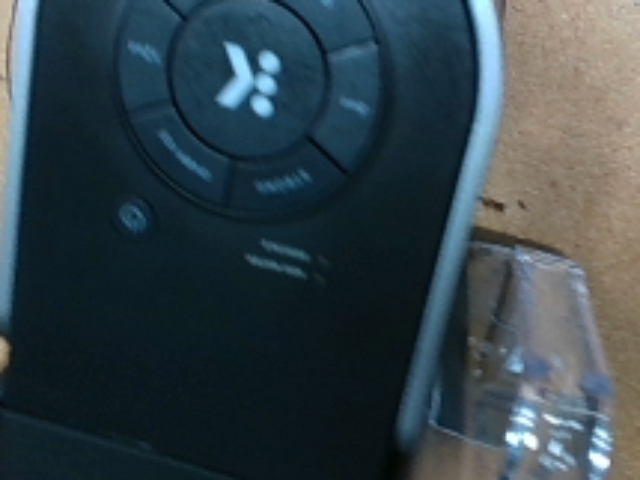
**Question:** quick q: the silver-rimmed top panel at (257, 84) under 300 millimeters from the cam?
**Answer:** yes

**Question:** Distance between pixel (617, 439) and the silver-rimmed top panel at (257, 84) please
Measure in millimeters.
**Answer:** 424

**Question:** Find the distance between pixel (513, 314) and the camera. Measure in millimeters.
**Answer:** 332

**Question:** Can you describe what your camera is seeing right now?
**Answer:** I see a close-up, slightly blurry view of a black panel with a silvery edge, with a circle of dark buttons around a round center bearing a white symbol. To its right, a shiny transparent plastic object rests on a tan-brown surface.

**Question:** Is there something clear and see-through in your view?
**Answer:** Yes, there is.

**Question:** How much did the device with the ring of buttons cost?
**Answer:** I can't tell its price from the photo.

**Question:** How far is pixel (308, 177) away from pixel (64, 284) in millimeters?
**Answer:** 75

